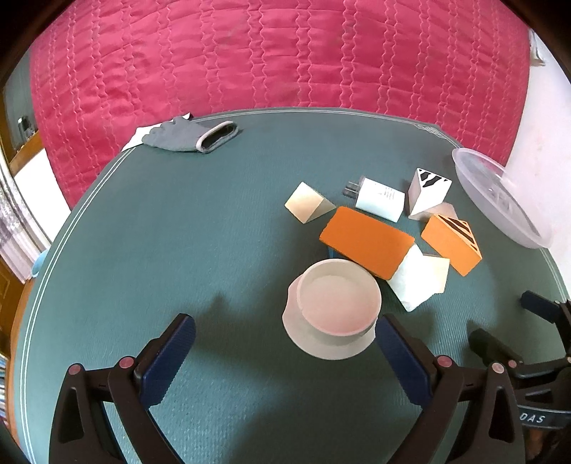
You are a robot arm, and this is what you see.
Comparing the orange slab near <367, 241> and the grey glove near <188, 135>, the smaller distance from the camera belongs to the orange slab.
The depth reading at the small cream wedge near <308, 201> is 18.4 cm.
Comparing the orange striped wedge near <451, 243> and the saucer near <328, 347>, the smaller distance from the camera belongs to the saucer.
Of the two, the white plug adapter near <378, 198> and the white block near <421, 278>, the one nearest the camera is the white block.
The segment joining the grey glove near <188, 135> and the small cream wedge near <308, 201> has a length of 24.3 cm.
